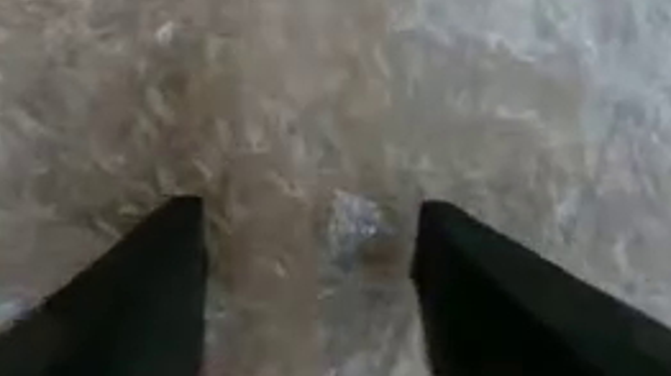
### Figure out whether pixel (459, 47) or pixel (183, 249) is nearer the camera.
Pixel (183, 249).

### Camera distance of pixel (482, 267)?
8.7cm.

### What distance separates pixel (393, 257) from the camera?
11.3cm.

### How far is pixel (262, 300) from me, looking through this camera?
10.9cm.

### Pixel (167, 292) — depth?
7.9cm.

